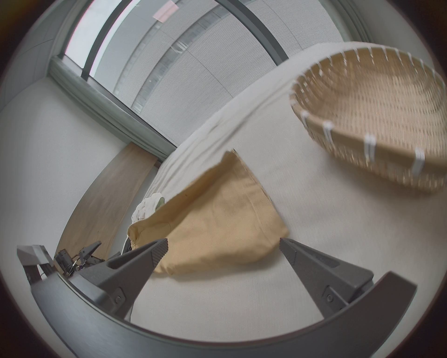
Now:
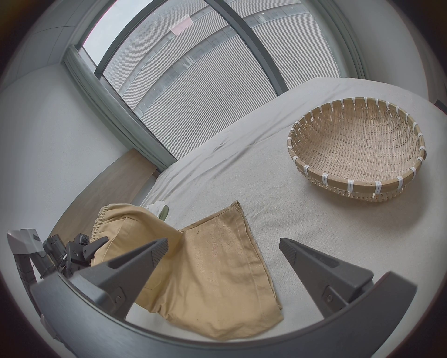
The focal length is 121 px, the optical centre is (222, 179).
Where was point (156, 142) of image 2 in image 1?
[153, 132]
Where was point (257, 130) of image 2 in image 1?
[255, 102]
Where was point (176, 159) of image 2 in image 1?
[176, 147]
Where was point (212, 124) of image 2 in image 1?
[209, 105]
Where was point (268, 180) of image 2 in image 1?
[269, 157]
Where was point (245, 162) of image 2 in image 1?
[241, 138]
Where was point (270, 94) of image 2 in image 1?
[270, 66]
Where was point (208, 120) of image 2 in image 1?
[205, 101]
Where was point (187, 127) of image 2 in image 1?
[183, 112]
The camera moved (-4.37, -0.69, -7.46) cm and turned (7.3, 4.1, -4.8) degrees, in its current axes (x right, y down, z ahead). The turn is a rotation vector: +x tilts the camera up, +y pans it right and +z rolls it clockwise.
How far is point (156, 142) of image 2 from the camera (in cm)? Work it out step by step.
Same point in image 1: (153, 132)
Lens distortion: too large to triangulate
Depth by eye ≈ 122.2 cm
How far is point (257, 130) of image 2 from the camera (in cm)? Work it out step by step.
Same point in image 1: (255, 102)
Lens distortion: too large to triangulate
Depth by eye ≈ 55.9 cm
